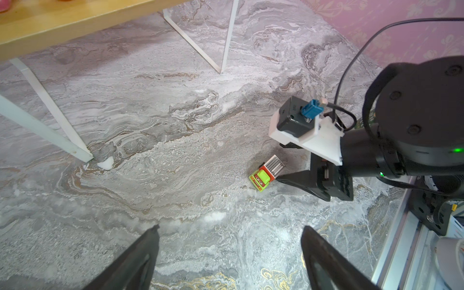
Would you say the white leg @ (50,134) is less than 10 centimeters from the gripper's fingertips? no
